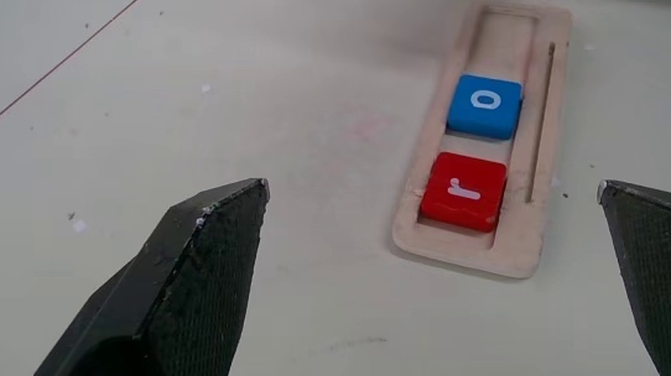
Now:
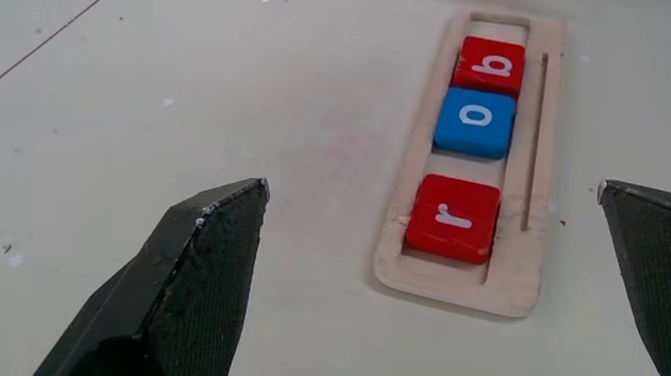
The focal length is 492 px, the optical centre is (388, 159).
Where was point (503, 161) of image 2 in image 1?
[510, 141]
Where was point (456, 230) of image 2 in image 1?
[466, 201]
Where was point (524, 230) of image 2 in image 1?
[528, 202]
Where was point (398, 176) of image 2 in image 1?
[413, 154]
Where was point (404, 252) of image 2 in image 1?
[419, 221]
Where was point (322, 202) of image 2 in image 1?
[345, 177]
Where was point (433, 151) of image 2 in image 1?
[447, 132]
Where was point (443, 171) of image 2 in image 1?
[455, 149]
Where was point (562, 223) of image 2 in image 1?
[564, 196]
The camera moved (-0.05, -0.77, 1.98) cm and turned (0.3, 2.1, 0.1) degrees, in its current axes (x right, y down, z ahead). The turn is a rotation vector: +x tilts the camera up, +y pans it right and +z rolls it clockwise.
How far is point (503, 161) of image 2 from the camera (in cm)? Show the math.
Same point in image 1: (510, 141)
Lens distortion: small
Corrected for the turn = (510, 141) rotated by (-0.3, -2.1, -0.1) degrees = (491, 144)
Parallax in y = 144 − 161 = -17 px
Pixels from centre = 144 − 159 = -15 px
Depth = (focal length × move down − pixels from centre × move ahead) / parallax = (492 × (-0.77) − (-15) × 1.98) / (-17) = (-378.84 − (-29.7)) / (-17) = -349.14 / (-17) = 20.5 cm
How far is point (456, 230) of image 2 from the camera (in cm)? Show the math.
Same point in image 1: (466, 201)
Lens distortion: small
Corrected for the turn = (466, 201) rotated by (-0.3, -2.1, -0.1) degrees = (448, 203)
Parallax in y = 203 − 230 = -27 px
Pixels from centre = 203 − 159 = 44 px
Depth = (focal length × move down − pixels from centre × move ahead) / parallax = (492 × (-0.77) − 44 × 1.98) / (-27) = (-378.84 − 87.12) / (-27) = -465.96 / (-27) = 17.3 cm
